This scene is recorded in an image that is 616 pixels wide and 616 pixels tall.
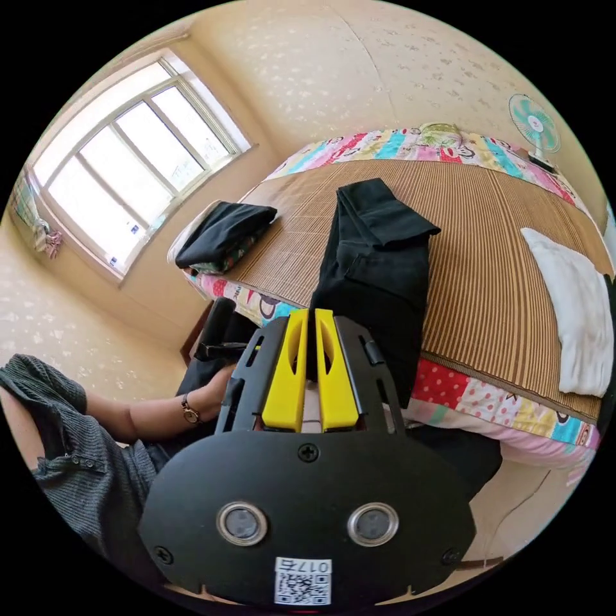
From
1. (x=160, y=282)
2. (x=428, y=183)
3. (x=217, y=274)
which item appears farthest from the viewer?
(x=160, y=282)

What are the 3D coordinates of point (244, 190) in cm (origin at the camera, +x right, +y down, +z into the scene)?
(-65.6, -125.1, 151.1)

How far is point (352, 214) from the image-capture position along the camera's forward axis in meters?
0.454

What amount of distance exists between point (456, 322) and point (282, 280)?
0.412 metres

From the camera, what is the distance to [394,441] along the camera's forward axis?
0.045 metres

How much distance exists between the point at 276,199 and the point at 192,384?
0.918 meters

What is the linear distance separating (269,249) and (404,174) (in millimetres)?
614

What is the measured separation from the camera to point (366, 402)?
0.063 meters

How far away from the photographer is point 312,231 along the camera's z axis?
1.775 ft

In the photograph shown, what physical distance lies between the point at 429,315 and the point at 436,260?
0.444 feet

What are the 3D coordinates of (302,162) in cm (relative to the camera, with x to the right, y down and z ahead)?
(-4.5, -112.7, 106.0)

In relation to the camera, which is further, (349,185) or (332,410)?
(349,185)

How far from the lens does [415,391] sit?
244mm

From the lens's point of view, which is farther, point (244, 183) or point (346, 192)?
point (244, 183)

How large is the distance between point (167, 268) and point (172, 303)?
1.079 feet

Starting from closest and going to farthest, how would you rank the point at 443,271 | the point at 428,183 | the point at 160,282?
the point at 443,271 → the point at 428,183 → the point at 160,282

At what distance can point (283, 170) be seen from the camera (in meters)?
1.130

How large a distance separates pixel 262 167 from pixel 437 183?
1851 millimetres

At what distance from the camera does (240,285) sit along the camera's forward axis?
557 millimetres

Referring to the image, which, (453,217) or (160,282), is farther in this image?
(160,282)

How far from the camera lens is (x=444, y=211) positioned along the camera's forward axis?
360 millimetres

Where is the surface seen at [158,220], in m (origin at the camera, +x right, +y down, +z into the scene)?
(-1.350, -0.840, 1.143)

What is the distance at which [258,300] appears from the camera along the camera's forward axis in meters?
0.484
